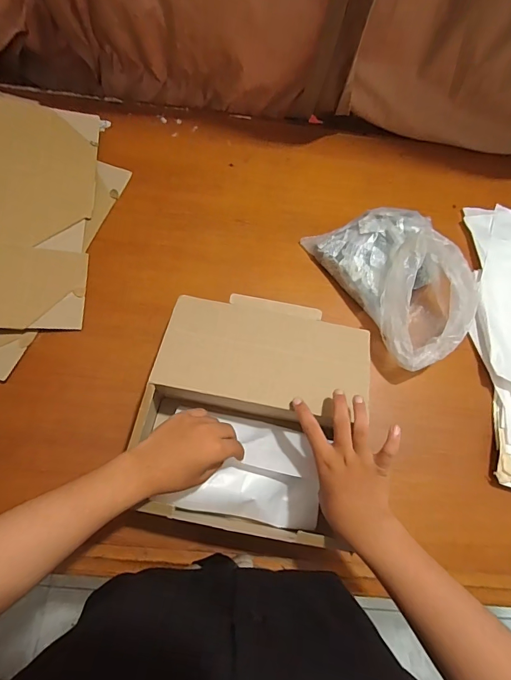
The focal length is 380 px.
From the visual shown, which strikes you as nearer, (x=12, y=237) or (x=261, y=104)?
(x=12, y=237)

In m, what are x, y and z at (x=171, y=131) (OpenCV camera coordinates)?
(-0.156, -0.389, 0.714)

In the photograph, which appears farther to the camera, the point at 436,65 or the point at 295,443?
the point at 436,65

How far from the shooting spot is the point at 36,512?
1.053 ft

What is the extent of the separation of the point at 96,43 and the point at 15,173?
309 millimetres

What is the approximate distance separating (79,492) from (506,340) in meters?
0.60

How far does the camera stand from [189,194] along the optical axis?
666 mm

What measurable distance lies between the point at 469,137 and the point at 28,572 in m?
0.92

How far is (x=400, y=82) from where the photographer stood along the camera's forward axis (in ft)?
2.16

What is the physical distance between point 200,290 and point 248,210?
0.567 feet

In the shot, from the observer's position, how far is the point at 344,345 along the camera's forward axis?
0.52 meters

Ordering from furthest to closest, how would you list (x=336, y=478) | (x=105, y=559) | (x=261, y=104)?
(x=261, y=104)
(x=105, y=559)
(x=336, y=478)

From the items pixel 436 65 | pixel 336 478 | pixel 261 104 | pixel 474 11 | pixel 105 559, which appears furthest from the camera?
pixel 261 104

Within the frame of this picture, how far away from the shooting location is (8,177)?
60.7 cm

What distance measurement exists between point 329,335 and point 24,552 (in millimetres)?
397

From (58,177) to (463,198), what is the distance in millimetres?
716

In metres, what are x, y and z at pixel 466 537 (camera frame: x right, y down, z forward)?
(0.281, 0.263, 0.510)

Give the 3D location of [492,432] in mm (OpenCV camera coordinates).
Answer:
(344, 134, 556)

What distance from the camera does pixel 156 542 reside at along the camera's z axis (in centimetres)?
49.4

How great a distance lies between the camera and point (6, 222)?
588 mm

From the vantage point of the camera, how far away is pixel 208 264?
62.9 cm

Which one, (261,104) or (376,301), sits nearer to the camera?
(376,301)

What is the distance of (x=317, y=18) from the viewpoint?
55.9 centimetres
